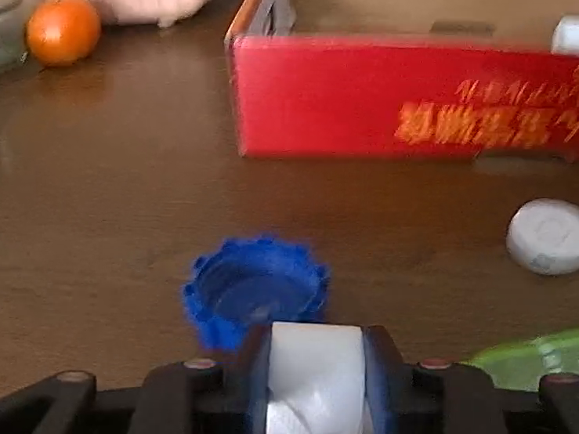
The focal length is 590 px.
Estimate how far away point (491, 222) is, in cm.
27.8
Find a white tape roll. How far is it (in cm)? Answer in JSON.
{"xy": [316, 406], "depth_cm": 11.8}
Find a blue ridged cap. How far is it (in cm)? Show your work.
Position in the image: (257, 288)
Edge pixels: (185, 311), (323, 263)
Apparent size = sqrt((323 - 185)^2 + (311 - 263)^2) = 146 px
Physical size: about 5.5 cm
Depth = focal length * physical size / apparent size = 590 * 5.5 / 146 = 22.2 cm
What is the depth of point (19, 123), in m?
0.374
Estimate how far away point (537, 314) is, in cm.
22.9
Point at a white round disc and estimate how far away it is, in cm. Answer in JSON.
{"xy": [552, 235], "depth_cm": 25.5}
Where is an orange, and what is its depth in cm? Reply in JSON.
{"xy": [63, 31], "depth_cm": 43.2}
